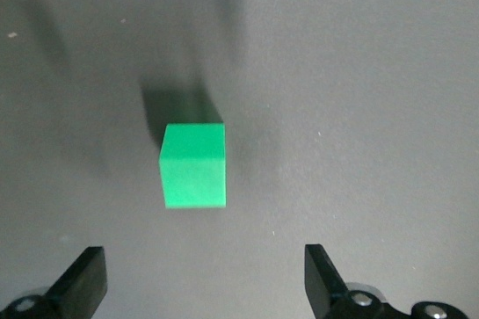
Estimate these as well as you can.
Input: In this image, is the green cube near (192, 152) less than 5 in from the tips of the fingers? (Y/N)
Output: Y
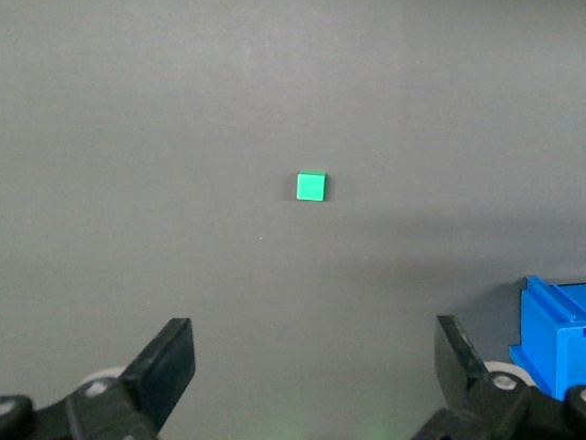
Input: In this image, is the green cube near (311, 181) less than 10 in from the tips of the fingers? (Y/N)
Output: N
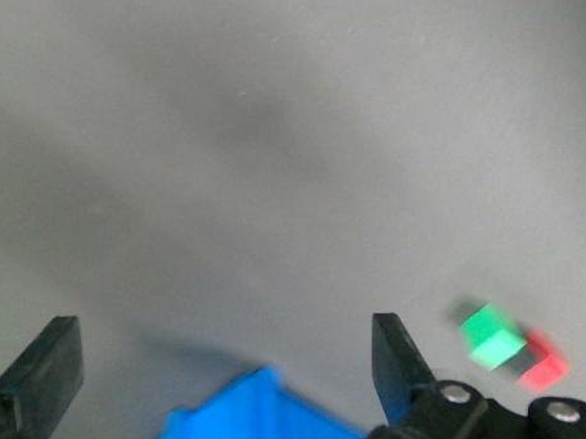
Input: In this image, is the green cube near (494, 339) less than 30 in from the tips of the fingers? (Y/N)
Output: Y
